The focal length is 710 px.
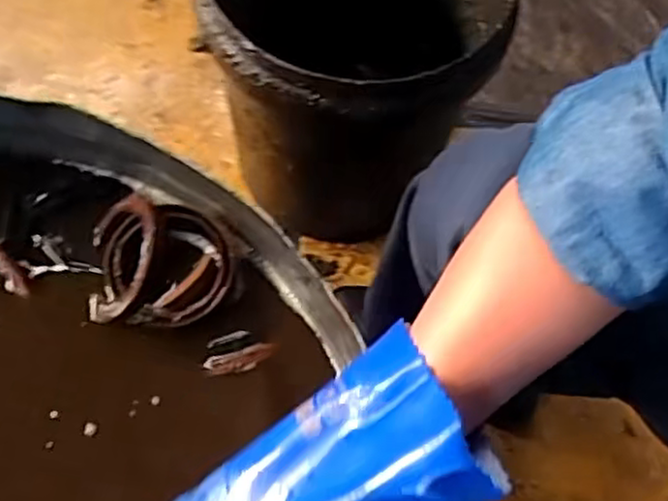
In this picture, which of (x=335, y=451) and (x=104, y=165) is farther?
(x=104, y=165)

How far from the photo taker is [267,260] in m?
0.505

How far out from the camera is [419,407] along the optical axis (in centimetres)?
30.9

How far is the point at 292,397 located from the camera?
487mm

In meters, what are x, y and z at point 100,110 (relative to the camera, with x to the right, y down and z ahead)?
(-0.286, -0.172, 0.881)

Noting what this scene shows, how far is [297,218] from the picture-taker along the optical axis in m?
0.783

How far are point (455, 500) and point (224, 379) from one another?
0.224 meters

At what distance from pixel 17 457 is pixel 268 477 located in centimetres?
21.8

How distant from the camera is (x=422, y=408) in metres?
0.307

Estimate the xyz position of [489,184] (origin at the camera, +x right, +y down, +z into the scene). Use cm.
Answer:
(9.3, -4.0, 41.9)

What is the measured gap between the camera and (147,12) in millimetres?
922

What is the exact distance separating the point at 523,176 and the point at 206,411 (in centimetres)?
26.4

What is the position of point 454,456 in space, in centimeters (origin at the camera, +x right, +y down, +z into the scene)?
(4.9, 8.4, 28.9)

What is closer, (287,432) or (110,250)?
(287,432)

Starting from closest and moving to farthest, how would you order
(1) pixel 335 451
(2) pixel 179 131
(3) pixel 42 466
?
(1) pixel 335 451 < (3) pixel 42 466 < (2) pixel 179 131

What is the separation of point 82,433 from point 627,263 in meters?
0.349

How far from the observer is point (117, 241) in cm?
49.2

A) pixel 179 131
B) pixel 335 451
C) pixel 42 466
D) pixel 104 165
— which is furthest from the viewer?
pixel 179 131

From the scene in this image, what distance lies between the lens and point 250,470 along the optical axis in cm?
33.3

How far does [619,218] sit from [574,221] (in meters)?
0.019

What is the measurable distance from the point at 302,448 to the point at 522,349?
0.111 m

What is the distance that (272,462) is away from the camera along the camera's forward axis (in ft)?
1.085

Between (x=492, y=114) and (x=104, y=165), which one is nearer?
(x=104, y=165)
